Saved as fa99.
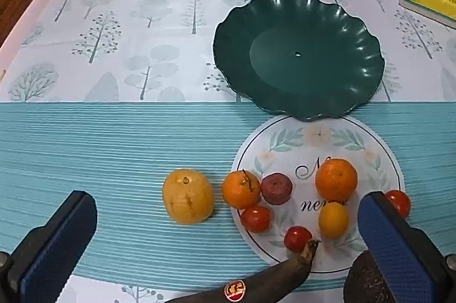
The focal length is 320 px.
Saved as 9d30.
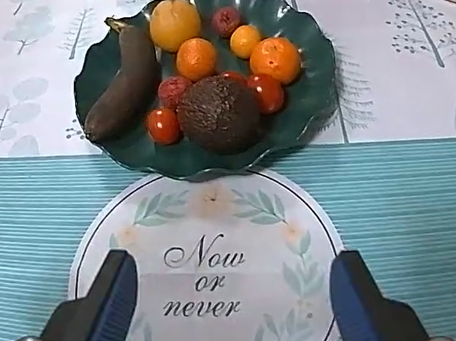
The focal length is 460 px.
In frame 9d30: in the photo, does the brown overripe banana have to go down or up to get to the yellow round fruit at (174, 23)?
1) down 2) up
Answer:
2
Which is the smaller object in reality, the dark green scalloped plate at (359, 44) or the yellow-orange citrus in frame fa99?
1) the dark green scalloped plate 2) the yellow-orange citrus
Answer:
2
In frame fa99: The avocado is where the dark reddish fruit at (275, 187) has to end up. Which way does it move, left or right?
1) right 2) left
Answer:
1
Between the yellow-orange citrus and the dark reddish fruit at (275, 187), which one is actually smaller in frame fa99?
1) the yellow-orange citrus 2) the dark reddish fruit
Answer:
2
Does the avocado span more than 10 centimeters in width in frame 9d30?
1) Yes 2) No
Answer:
2
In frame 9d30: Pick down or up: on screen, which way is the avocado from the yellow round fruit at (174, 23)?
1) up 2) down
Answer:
2
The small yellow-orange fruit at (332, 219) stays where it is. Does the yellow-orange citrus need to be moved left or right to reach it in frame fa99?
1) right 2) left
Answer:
1
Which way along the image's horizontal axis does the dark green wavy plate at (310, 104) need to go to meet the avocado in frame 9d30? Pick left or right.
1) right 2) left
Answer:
2
